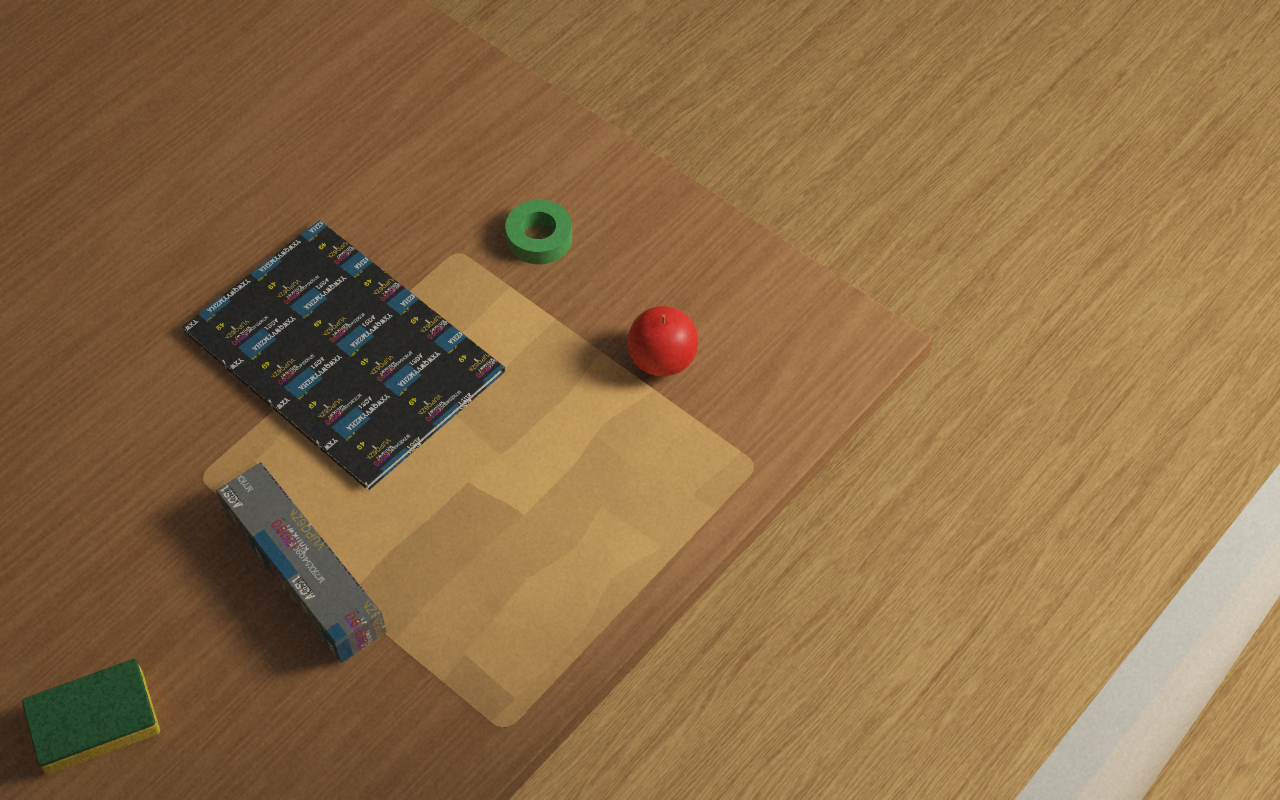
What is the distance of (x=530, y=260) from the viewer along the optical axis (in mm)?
1670

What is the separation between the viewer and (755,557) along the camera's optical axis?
2.463 meters

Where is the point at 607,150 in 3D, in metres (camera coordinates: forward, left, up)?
(1.748, 0.031, 0.239)

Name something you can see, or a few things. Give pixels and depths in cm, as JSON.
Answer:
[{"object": "book", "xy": [344, 353], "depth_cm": 160.7}, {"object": "box", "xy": [302, 562], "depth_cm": 146.3}]

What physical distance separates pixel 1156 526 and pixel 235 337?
4.586 feet

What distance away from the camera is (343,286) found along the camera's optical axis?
64.81 inches

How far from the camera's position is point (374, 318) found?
162.8 cm

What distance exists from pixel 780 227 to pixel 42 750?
1.618 meters

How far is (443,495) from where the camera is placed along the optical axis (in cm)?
154.1

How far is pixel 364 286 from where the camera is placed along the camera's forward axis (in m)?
1.646

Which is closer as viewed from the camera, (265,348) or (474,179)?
(265,348)

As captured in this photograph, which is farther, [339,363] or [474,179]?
[474,179]

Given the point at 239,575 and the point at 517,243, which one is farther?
the point at 517,243

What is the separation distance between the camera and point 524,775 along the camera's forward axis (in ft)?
4.667

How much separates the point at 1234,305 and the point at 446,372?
1.521 metres

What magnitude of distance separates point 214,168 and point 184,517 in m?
0.378

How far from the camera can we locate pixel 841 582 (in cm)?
244.3

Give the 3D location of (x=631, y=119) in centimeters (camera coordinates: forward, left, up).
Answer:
(288.0, 1.3, 44.3)
